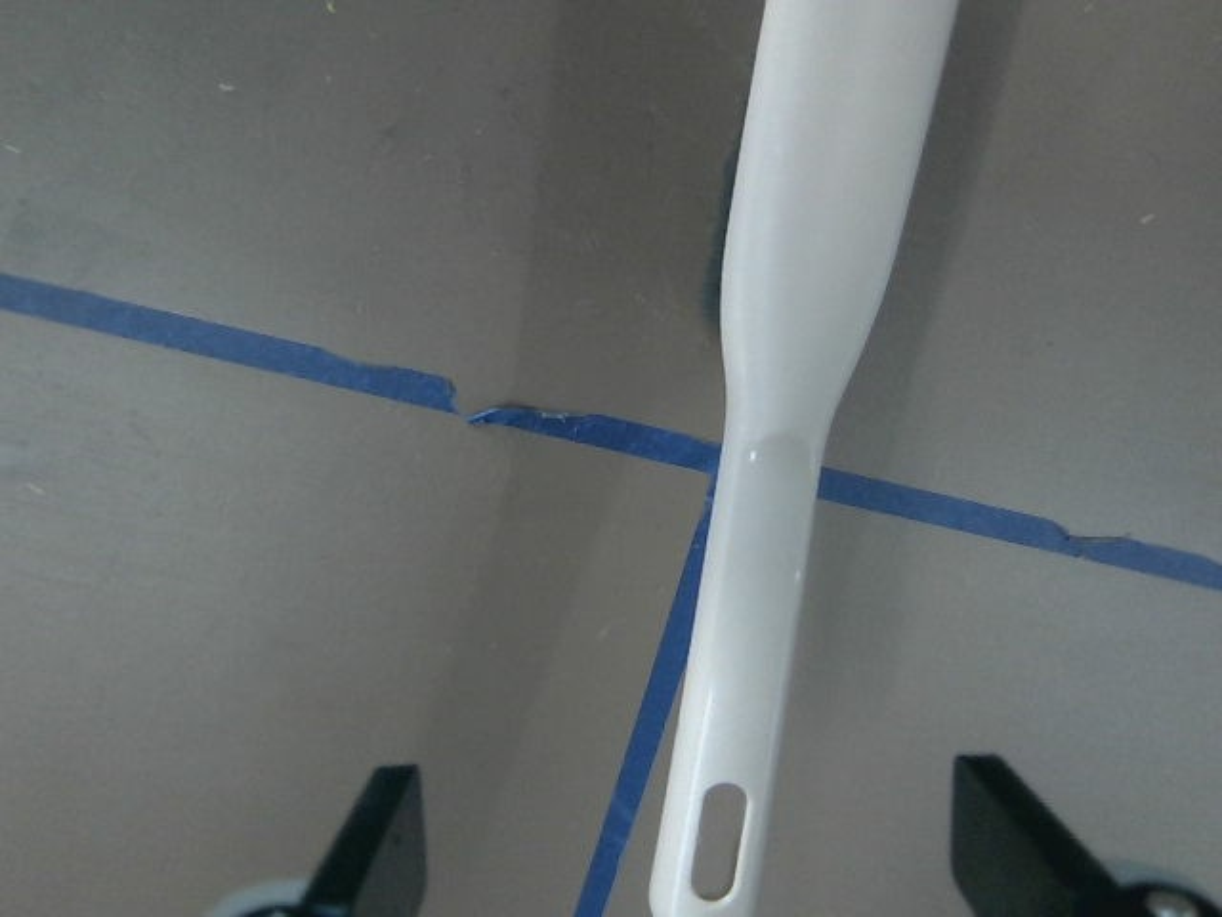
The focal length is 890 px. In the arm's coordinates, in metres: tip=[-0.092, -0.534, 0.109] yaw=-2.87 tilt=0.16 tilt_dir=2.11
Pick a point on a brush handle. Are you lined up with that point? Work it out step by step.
Brush handle: at (846, 67)
Going straight down, the gripper lands at: (640, 554)
Error right in the image ≈ 0.041 m
Error up in the image ≈ 0.128 m
Image right, in the arm's axes = (cos(yaw), sin(yaw)) = (cos(-2.87), sin(-2.87)) = (-0.963, -0.268)
Image up, in the arm's axes = (-sin(yaw), cos(yaw)) = (0.268, -0.963)
Move = error right · image right + error up · image up = 0.041 · (-0.963, -0.268) + 0.128 · (0.268, -0.963) = (-0.005, -0.134) m
Target = tip + move = (-0.092, -0.534) + (-0.005, -0.134) = (-0.097, -0.668) m
Length of the move = √((-0.005)² + (-0.134)²) = 0.134 m
Lined up (within 0.02 m)? 0.134 ≥ 0.02, so no
